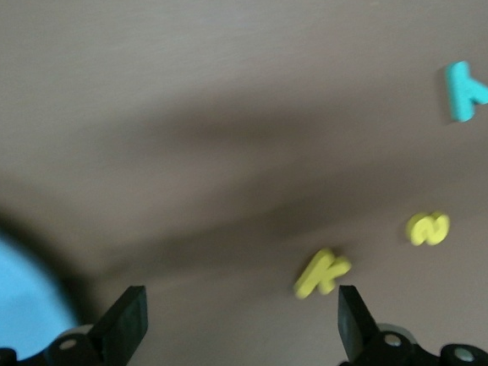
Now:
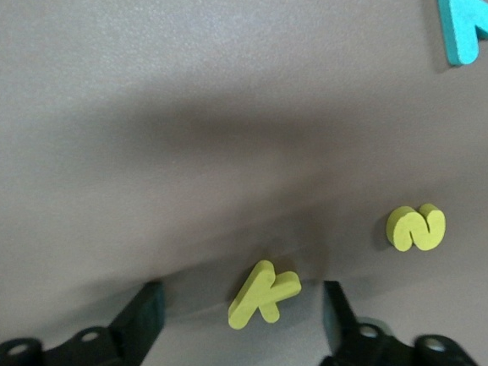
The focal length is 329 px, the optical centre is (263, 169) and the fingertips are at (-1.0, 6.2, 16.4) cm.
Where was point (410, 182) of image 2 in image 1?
[425, 195]
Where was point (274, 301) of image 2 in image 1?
[330, 277]
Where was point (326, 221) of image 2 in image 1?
[367, 222]
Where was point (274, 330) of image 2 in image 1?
[326, 299]
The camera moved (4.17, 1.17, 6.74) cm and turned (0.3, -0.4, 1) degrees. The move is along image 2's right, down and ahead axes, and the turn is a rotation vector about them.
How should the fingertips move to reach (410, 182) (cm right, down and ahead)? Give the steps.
In image 1: (425, 195)
Lens distortion: small
Corrected for the turn = (425, 195) rotated by (-0.3, 0.4, -1) degrees = (428, 194)
Shift in x = 428 - 410 = 18 px
Pixels from centre = 428 - 263 = 165 px
Depth = (focal length * move right - pixels from centre * move ahead) / shift = (329 * 4.17 - 165 * 6.74) / 18 = (1371.93 - 1112.1) / 18 = 259.83 / 18 = 14.4 cm
Right of the camera = (x - centre x) * depth / focal length = (410 - 263) * 14.4 / 329 = 6.4 cm
Down from the camera = (y - centre y) * depth / focal length = (182 - 169) * 14.4 / 329 = 0.6 cm
From the fingertips = (right, down, depth) - fingertips = (6.4, 0.6, 14.4) - (-1.0, 6.2, 16.4) = (7.4, -5.6, -2.0) cm
Between the fingers? no
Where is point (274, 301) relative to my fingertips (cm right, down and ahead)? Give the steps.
In image 1: (330, 277)
Lens distortion: small
Corrected for the turn = (330, 277) rotated by (-0.3, 0.4, -1) degrees = (334, 278)
Shift in x = 334 - 274 = 60 px
Pixels from centre = 334 - 263 = 71 px
Depth = (focal length * move right - pixels from centre * move ahead) / shift = (329 * 4.17 - 71 * 6.74) / 60 = (1371.93 - 478.54) / 60 = 893.39 / 60 = 14.9 cm
Right of the camera = (x - centre x) * depth / focal length = (274 - 263) * 14.9 / 329 = 0.5 cm
Down from the camera = (y - centre y) * depth / focal length = (301 - 169) * 14.9 / 329 = 6.0 cm
From the fingertips = (right, down, depth) - fingertips = (0.5, 6.0, 14.9) - (-1.0, 6.2, 16.4) = (1.5, -0.2, -1.5) cm
Between the fingers? yes
